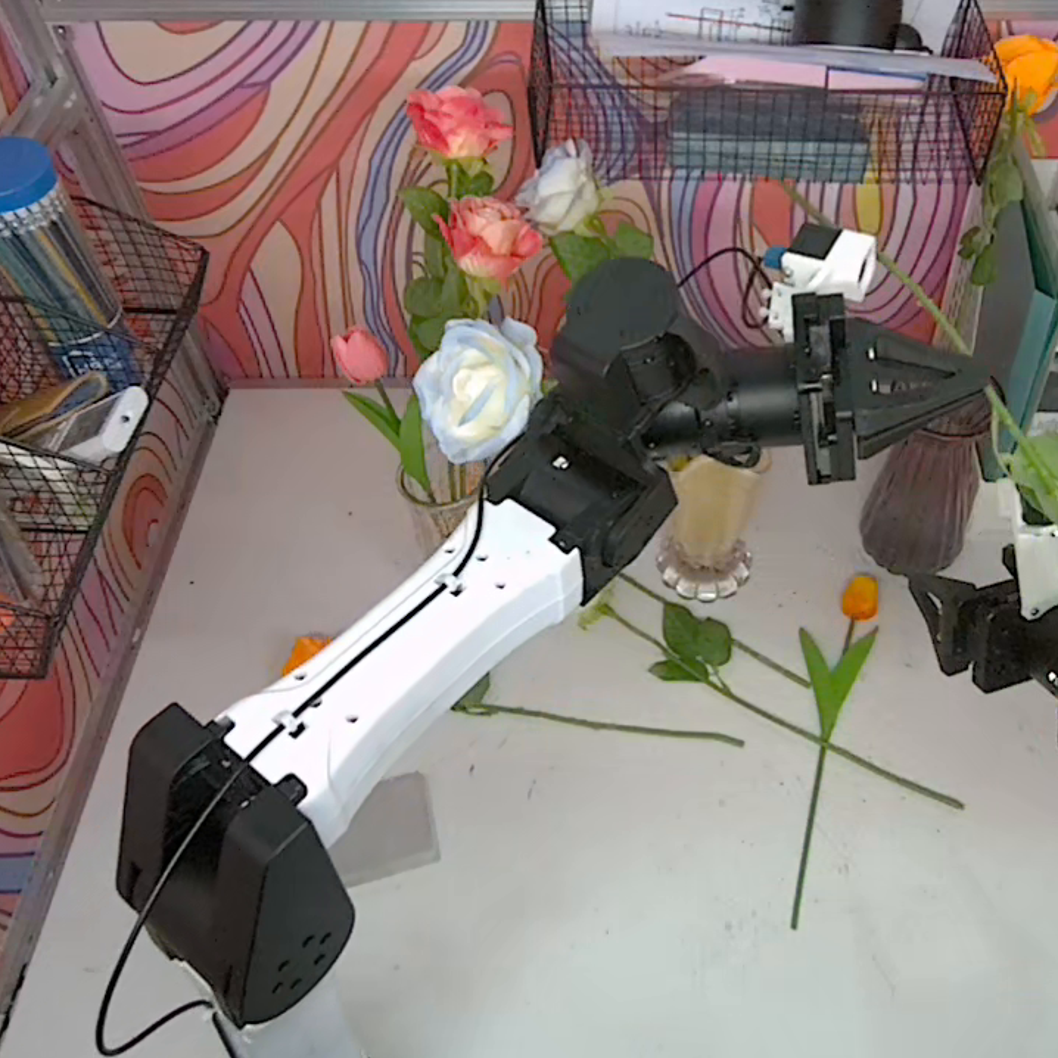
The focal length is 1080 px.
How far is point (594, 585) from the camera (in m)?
0.572
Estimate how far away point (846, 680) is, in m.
0.984
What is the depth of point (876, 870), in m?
0.881
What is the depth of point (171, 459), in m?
1.202
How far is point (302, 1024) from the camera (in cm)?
55.6
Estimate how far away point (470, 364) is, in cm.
61.9
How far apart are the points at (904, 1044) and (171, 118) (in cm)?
101.5
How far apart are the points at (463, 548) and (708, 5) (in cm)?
56.4
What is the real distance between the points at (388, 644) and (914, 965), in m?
0.554
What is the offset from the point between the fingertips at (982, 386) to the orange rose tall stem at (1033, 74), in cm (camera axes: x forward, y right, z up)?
29.1, 12.4, 27.9
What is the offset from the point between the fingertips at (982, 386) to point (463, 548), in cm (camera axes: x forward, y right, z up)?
-4.9, -27.1, -8.5
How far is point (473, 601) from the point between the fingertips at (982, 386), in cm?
29.2
